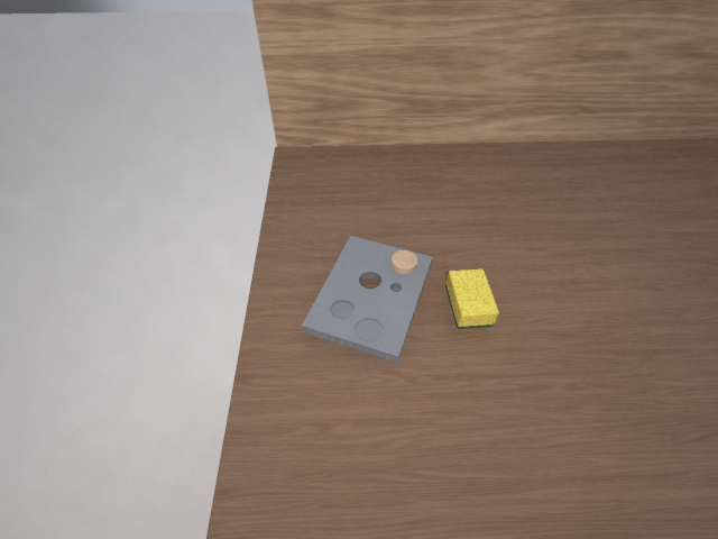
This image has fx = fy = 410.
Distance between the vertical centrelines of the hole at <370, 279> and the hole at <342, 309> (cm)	7.1 cm
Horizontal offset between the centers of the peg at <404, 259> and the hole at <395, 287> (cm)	5.0 cm
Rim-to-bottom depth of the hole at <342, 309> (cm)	0.5 cm
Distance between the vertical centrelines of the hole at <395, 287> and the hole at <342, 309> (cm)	9.3 cm
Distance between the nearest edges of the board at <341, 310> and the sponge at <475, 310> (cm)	3.3 cm
